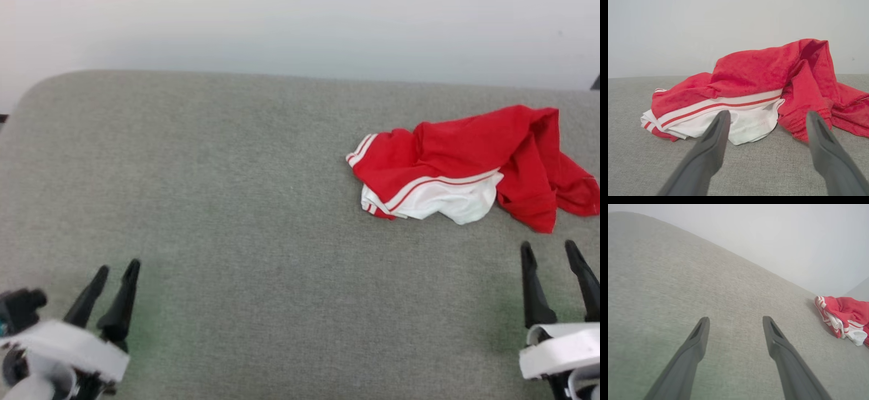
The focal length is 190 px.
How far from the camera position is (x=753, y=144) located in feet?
0.748

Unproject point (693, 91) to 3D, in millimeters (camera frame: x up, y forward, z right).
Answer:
(9, 261, -57)

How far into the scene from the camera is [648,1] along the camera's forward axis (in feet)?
1.810

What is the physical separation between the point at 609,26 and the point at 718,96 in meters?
0.569

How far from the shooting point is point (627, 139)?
0.288 meters

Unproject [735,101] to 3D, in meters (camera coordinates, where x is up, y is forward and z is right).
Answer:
(-0.005, 0.246, -0.003)

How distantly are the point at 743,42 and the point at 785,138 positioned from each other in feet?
1.259

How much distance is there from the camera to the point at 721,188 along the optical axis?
0.640 ft

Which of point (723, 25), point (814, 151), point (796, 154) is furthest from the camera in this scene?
point (723, 25)

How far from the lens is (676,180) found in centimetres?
7.5

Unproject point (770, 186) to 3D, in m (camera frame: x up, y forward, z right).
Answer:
(-0.082, 0.184, 0.030)

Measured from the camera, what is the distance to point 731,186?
0.194 meters

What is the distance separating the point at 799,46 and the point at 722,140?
0.190 m

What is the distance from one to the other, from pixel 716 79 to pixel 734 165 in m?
0.109

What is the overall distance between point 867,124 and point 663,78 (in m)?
0.408

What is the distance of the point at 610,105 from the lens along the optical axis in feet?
1.270

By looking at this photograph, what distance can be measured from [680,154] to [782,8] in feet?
1.356

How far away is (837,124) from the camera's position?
0.221 meters

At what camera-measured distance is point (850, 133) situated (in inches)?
8.42

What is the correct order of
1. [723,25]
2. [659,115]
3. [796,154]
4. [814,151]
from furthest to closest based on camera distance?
[723,25] → [659,115] → [796,154] → [814,151]

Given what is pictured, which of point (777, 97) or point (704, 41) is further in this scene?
point (704, 41)

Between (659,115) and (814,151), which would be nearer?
(814,151)

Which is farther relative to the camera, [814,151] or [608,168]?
[608,168]
